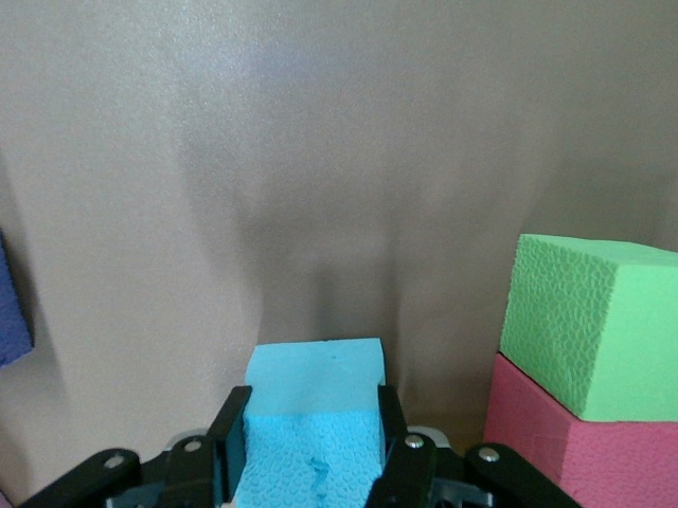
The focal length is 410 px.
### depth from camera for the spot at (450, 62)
17.3 cm

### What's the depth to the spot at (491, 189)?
18.7 cm

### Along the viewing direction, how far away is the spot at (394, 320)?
19.7 cm

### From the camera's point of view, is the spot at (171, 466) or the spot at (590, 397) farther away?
the spot at (590, 397)

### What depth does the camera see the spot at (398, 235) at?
18.8 cm

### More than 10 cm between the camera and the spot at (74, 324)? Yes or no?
yes

